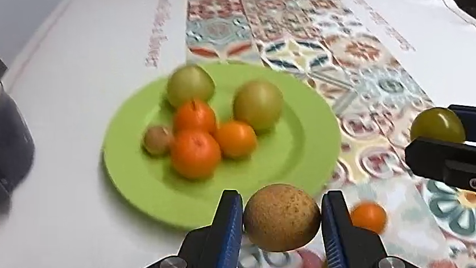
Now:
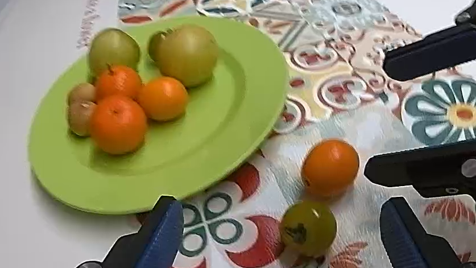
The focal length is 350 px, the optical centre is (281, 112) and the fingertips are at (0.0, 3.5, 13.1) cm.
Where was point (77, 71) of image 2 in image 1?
[151, 92]
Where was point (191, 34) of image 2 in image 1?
[264, 88]
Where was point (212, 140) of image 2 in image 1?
[272, 182]
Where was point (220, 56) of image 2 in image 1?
[283, 110]
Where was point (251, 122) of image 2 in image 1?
[306, 174]
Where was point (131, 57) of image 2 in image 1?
[206, 94]
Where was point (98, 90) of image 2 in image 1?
[178, 119]
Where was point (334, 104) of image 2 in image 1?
[371, 171]
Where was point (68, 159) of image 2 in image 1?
[142, 172]
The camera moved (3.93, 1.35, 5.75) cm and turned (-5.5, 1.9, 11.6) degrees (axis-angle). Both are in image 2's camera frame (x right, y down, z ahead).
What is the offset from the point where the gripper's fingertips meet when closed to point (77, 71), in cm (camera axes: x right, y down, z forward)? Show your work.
Same point in image 1: (151, 92)
Lens distortion: too large to triangulate
Depth by eye ≈ 29.2 cm
Right of the camera ≈ -19.5 cm
Down from the camera ≈ -3.9 cm
From the fingertips = (right, down, depth) - fingertips = (-19.5, -3.9, 29.2) - (0.0, 3.5, 13.1) = (-19.5, -7.4, 16.1) cm
Is that point where the fingertips would close? no
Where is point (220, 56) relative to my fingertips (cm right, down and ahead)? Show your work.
Same point in image 1: (283, 110)
Lens distortion: small
Corrected for the turn = (283, 110) rotated by (5.5, -1.9, -11.6) degrees = (268, 77)
Shift in x = 268 - 220 = 48 px
Pixels from centre = 268 - 281 = -13 px
Depth = (focal length * move right - pixels from centre * move ahead) / shift = (350 * 3.93 - (-13) * 5.75) / 48 = (1375.5 - (-74.75)) / 48 = 1450.25 / 48 = 30.2 cm
Right of the camera ≈ -5.4 cm
Down from the camera ≈ -4.9 cm
From the fingertips = (right, down, depth) - fingertips = (-5.4, -4.9, 30.2) - (0.0, 3.5, 13.1) = (-5.4, -8.4, 17.1) cm
Is that point where the fingertips would close? no
